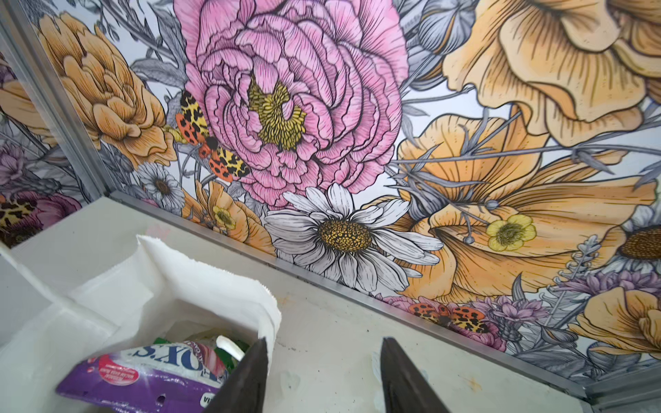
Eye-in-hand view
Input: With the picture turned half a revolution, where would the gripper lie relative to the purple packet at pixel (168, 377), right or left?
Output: left
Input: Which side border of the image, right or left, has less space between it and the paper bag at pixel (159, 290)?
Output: left
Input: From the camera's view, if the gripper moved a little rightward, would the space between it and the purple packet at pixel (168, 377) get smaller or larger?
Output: larger
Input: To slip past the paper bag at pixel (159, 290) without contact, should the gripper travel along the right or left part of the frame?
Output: right
